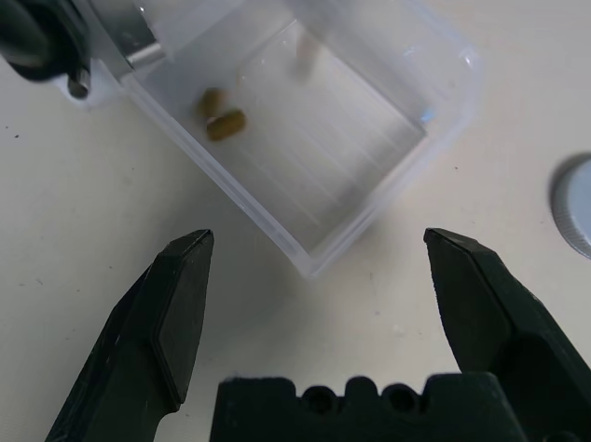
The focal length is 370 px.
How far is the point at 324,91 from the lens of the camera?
17.6 cm

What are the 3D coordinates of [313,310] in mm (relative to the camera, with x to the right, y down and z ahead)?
(8, 37, 154)

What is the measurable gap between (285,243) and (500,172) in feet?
0.340

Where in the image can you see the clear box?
[306, 138]

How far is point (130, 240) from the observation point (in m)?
0.159

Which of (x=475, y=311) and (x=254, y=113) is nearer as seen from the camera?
(x=475, y=311)

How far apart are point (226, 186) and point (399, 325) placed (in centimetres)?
9.5

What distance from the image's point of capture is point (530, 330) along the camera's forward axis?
0.246 feet

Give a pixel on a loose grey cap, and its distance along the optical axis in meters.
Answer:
(578,205), 0.158 meters

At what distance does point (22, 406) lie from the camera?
0.142m

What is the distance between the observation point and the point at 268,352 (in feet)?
0.492

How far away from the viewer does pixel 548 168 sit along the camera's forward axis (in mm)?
170

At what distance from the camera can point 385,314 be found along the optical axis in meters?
0.154

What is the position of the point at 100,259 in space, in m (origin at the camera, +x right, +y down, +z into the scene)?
(-0.084, 0.017, 0.157)

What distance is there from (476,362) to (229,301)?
96mm

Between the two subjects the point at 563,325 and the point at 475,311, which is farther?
the point at 563,325

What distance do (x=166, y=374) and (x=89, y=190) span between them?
0.113 metres

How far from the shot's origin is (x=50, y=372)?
0.478ft

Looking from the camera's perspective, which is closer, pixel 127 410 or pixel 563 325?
pixel 127 410
